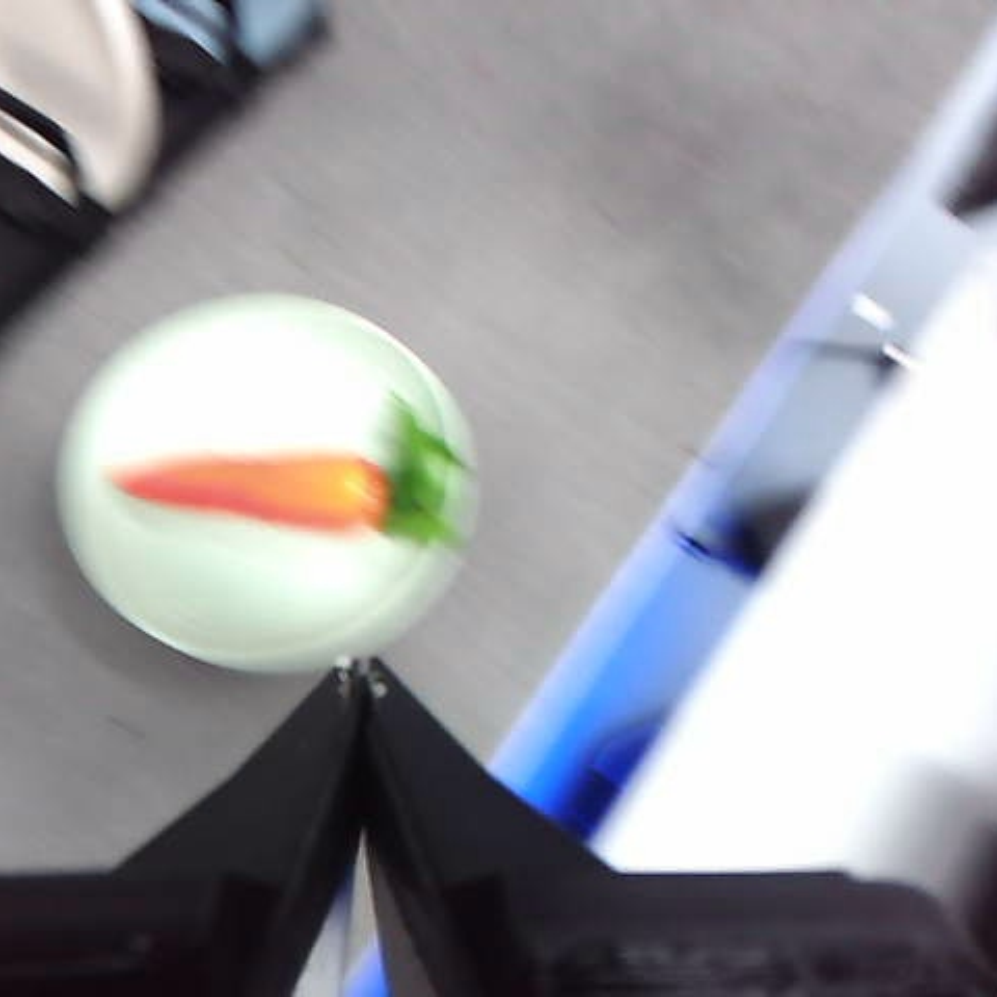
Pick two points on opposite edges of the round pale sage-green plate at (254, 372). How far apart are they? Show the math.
Real size ~ 20.5 cm
Edge pixels: (266, 295), (266, 669)
Apparent size = 669 - 295 = 374 px
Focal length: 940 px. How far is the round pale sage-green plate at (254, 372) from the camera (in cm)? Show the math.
Distance = focal length * real size / apparent size = 940 * 20.5 / 374 = 51.5 cm
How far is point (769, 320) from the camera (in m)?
0.524
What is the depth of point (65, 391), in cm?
53.3
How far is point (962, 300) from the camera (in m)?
0.524
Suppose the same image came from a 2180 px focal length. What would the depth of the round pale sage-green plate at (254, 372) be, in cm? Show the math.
Distance = focal length * real size / apparent size = 2180 * 20.5 / 374 = 119.5 cm
